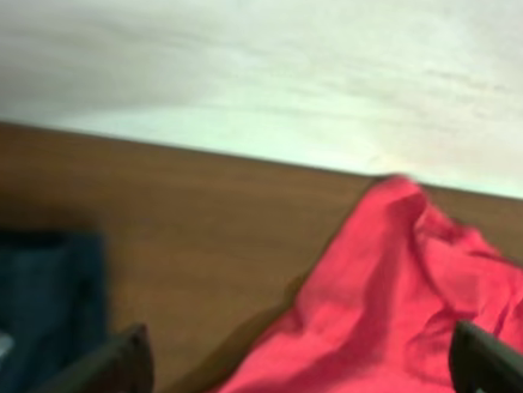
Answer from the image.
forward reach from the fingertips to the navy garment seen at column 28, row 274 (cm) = 11.8
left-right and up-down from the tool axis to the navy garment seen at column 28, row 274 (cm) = 16.5 to the left, then 6.7 down
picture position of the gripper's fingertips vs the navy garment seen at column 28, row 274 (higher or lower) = lower
